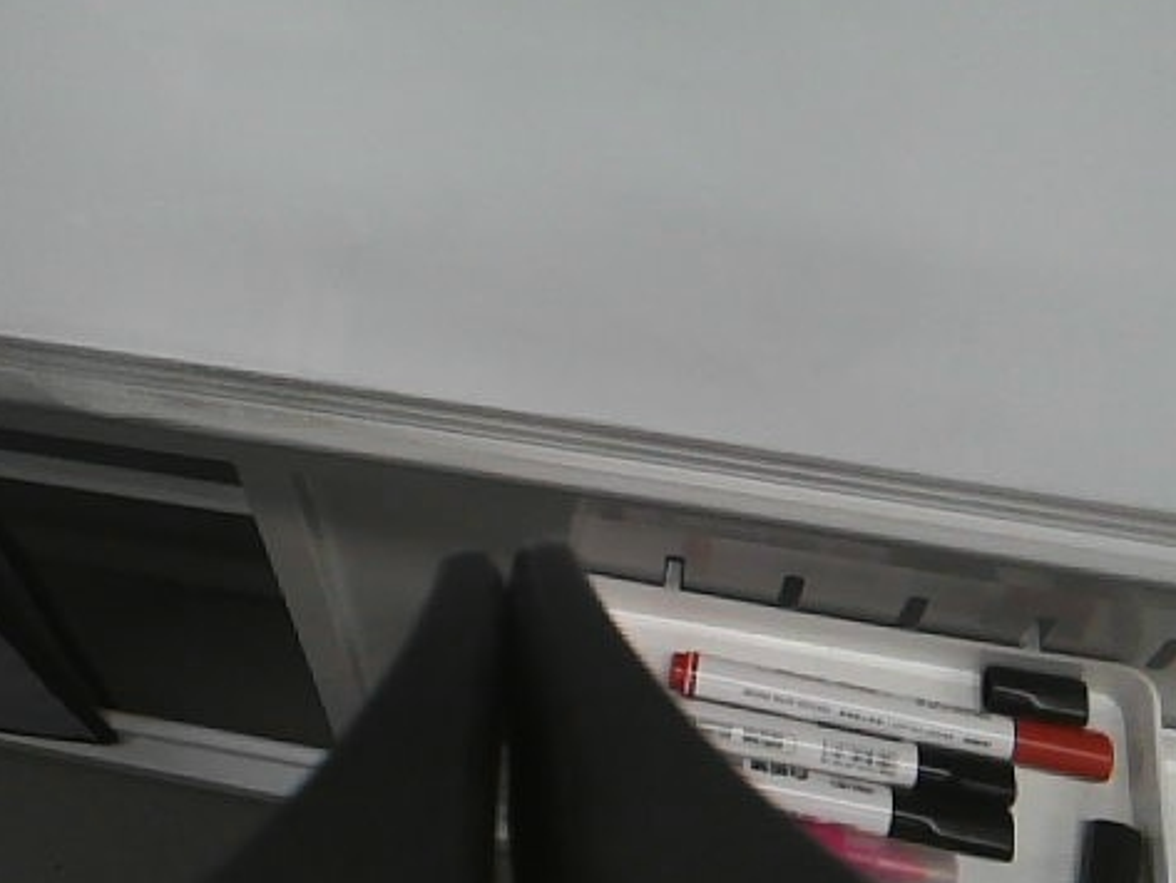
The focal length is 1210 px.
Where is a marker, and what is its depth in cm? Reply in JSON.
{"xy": [1040, 744], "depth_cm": 40.0}
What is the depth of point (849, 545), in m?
0.320
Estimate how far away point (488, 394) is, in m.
0.310
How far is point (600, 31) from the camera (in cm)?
27.4
